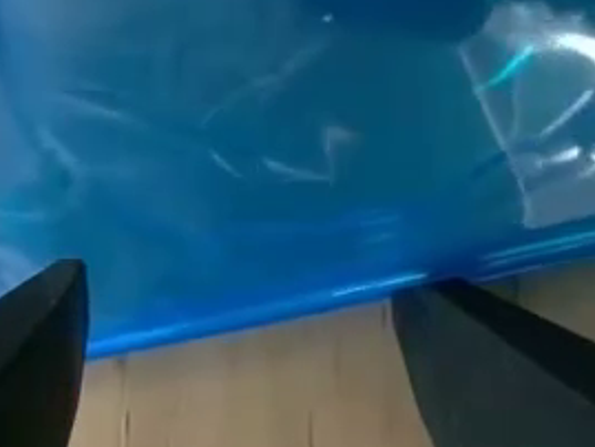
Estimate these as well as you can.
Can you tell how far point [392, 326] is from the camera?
Around 0.124 m.
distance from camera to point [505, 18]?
About 0.120 m from the camera.
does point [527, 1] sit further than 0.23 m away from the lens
no
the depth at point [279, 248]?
Approximately 0.127 m.
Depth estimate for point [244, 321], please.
Looks like 0.128 m.
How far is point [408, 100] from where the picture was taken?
Depth: 0.123 m.
